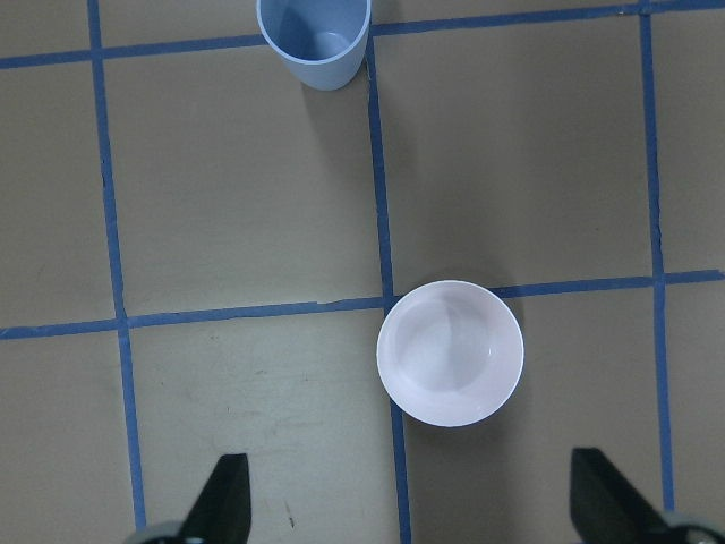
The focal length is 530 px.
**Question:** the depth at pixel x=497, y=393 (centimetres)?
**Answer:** About 44.4 centimeters.

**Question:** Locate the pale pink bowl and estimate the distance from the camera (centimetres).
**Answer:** x=450, y=353, 47.4 centimeters

